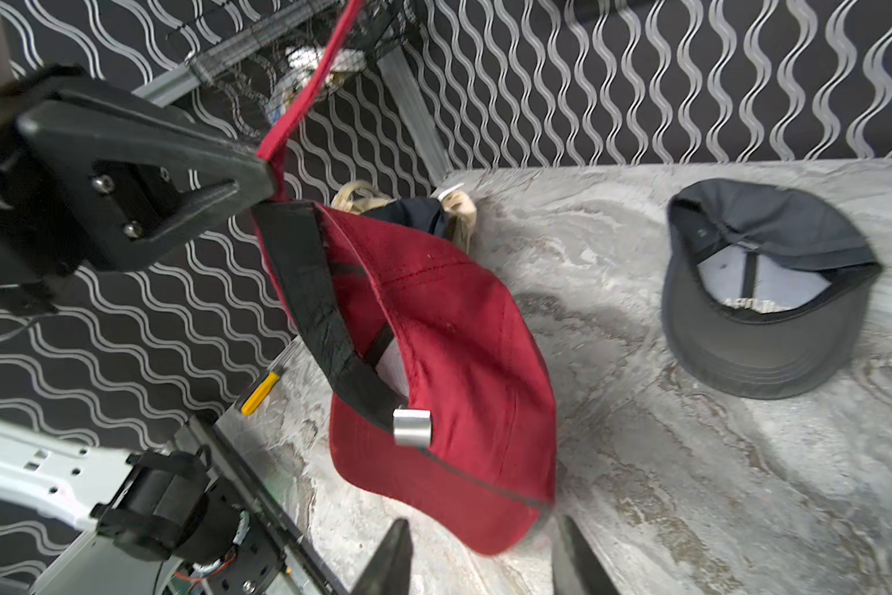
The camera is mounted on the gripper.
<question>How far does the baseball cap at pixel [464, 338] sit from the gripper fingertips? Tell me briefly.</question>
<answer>Roughly 16.8 cm.</answer>
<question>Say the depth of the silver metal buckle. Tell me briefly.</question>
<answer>Somewhere near 23.7 cm.</answer>
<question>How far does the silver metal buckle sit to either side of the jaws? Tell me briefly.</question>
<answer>About 4.6 cm left, I think.</answer>
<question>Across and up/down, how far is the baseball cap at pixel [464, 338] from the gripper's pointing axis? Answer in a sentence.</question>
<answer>The gripper should go 1.6 cm left and 3.9 cm down.</answer>
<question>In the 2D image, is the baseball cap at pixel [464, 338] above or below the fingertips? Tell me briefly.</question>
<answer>The baseball cap at pixel [464, 338] appears above the fingertips in the 2D image.</answer>
